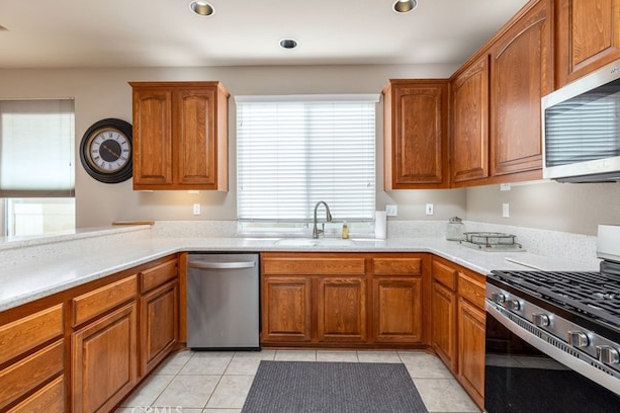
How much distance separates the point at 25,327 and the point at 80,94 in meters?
2.94

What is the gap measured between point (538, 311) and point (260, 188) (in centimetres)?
252

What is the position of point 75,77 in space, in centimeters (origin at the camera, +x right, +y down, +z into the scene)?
(-251, -138, 324)

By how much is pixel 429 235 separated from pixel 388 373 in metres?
1.45

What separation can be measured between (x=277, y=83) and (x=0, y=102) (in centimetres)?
297

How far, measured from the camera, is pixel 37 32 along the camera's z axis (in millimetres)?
2588

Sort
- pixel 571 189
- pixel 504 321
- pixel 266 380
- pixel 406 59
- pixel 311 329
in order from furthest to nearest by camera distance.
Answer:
1. pixel 406 59
2. pixel 311 329
3. pixel 266 380
4. pixel 571 189
5. pixel 504 321

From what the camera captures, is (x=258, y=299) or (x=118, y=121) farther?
(x=118, y=121)

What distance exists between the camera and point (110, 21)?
95.3 inches

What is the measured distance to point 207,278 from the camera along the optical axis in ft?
8.23

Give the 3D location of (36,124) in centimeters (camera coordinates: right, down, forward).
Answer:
(-292, -88, 325)

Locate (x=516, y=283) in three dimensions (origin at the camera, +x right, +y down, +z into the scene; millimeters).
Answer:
(918, 344, 1345)

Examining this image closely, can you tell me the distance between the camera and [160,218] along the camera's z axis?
10.5 feet

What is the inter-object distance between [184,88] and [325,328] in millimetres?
2497

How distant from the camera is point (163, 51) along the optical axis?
288 centimetres

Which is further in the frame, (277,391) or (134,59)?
(134,59)

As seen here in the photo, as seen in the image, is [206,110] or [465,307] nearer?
[465,307]

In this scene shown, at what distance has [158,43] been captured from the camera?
2.73m

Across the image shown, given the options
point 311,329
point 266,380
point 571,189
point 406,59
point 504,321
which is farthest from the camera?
point 406,59

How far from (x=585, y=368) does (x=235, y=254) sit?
2165mm

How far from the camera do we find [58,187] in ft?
10.6

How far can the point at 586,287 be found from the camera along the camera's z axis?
124 centimetres

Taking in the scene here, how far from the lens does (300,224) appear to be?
3187mm
